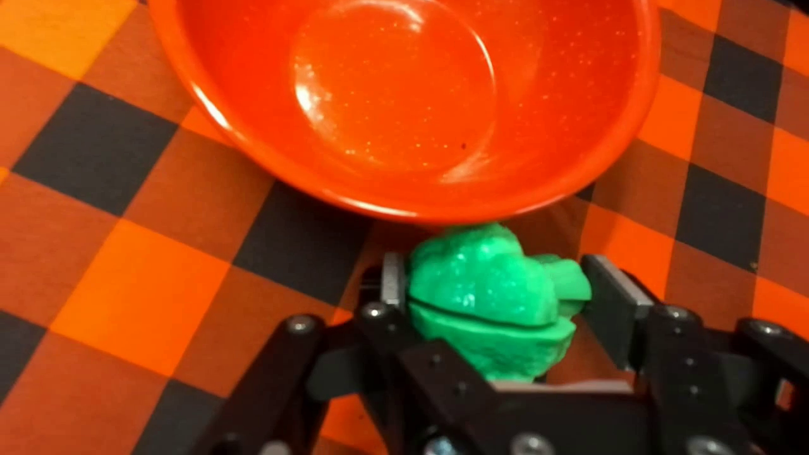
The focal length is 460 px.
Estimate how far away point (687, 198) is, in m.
0.207
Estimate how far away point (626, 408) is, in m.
0.093
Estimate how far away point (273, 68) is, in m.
0.181
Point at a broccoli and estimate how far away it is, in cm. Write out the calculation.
Position in the image: (487, 272)
Endpoints: (409, 260), (571, 340)
Span in pixels = sqrt((571 - 409)^2 + (340 - 260)^2) = 181 px
Physical span: about 5.4 cm
Depth = focal length * physical span / span in pixels = 460 * 5.4 / 181 = 13.7 cm
